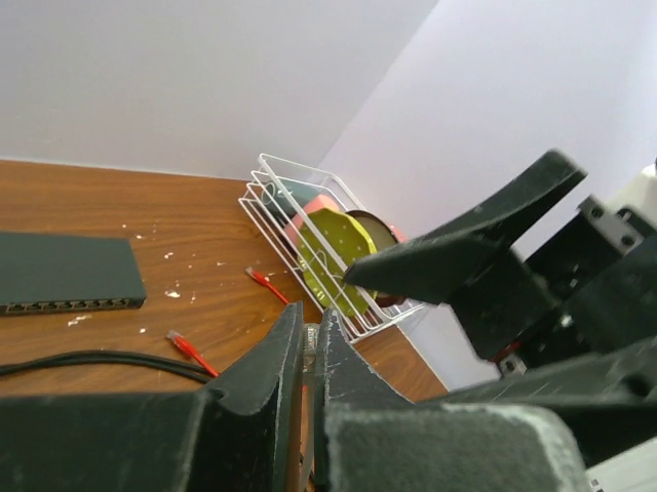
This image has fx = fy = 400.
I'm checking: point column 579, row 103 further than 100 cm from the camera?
No

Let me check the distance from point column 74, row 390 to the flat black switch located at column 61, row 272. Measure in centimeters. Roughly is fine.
14

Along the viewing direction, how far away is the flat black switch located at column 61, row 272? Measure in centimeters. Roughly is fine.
45

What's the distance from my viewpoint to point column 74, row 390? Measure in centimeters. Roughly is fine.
40

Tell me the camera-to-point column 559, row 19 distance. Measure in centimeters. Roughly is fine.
72

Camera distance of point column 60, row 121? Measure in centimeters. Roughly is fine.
56

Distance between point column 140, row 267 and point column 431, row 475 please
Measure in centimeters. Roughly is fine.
60

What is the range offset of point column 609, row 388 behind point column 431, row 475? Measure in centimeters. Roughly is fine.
10

